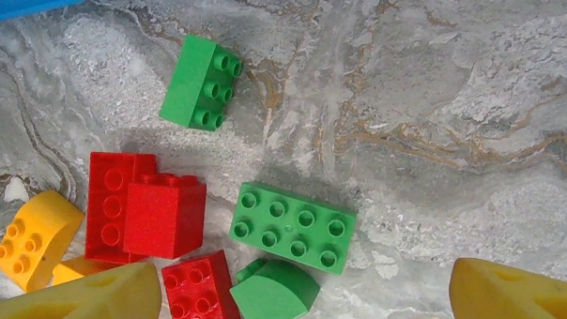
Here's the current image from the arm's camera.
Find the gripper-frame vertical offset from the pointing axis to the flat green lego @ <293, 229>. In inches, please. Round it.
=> Go 2in down.
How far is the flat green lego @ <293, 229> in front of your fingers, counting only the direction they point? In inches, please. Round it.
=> It's 3in.
